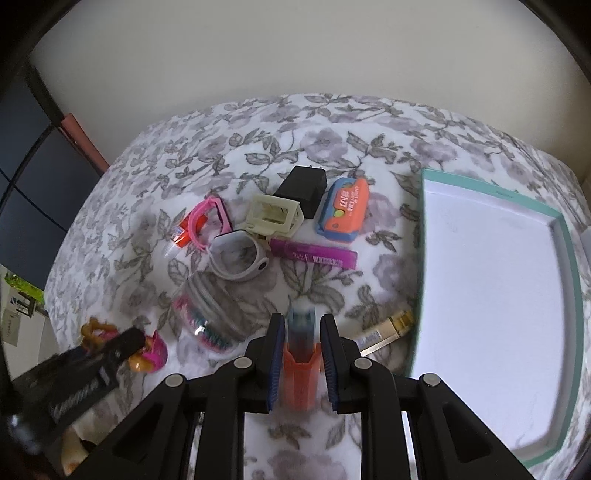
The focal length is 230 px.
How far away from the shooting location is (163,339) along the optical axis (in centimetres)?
21.1

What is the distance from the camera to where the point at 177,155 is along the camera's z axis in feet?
1.250

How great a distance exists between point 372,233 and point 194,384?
7.79 inches

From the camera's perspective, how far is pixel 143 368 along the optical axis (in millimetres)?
135

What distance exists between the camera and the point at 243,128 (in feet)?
1.190

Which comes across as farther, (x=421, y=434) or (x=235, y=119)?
(x=235, y=119)

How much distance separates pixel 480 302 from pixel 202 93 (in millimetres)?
721

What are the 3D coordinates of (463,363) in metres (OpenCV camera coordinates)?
(0.139, 0.088, 0.141)

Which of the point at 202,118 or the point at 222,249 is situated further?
the point at 202,118

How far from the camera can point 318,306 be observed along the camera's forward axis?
0.644 feet

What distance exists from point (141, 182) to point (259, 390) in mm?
491

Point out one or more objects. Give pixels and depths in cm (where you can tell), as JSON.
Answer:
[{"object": "blue-and-orange plastic case", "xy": [300, 355], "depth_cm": 11.9}, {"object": "tray", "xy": [562, 240]}, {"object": "doll", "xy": [151, 355], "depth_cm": 14.5}]

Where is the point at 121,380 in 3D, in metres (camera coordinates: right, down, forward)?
(-0.231, 0.156, 0.196)

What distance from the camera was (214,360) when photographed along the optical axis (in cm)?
19.1

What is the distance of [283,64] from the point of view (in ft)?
1.136

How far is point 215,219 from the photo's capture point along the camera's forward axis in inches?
10.63

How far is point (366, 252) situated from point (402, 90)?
354mm

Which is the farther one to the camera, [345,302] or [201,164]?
[201,164]
